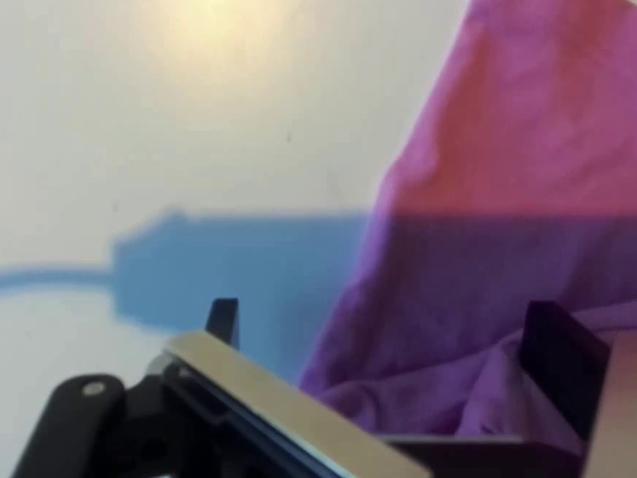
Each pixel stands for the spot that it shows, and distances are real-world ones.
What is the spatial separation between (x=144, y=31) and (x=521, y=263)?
130 millimetres

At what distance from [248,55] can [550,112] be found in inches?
3.46

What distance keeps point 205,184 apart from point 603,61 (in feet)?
0.388

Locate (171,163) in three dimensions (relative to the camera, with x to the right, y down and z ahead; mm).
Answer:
(-45, -23, 160)

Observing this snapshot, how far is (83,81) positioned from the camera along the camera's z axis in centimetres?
15.4

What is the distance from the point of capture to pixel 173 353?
0.113 m

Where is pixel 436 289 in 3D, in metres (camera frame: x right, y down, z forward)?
(0.035, 0.015, 0.165)

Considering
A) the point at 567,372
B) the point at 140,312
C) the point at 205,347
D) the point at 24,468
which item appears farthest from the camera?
the point at 140,312

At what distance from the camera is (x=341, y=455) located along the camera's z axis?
8.0cm

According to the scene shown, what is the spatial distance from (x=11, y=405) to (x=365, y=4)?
0.172 m

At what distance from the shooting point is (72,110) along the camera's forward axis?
6.14 inches

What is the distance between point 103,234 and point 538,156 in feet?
0.438

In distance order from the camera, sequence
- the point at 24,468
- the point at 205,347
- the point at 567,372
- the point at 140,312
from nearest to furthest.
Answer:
the point at 24,468
the point at 205,347
the point at 567,372
the point at 140,312

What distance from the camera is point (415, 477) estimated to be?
2.87 inches

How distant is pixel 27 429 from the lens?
17.7 cm

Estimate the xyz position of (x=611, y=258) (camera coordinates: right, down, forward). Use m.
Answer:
(0.086, 0.006, 0.164)

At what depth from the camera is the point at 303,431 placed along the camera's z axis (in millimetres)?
85

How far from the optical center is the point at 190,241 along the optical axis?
0.166 m

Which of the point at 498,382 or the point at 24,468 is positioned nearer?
the point at 24,468

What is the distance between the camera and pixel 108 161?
16.0 centimetres

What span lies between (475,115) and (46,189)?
0.131 metres

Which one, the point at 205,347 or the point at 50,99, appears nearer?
the point at 205,347
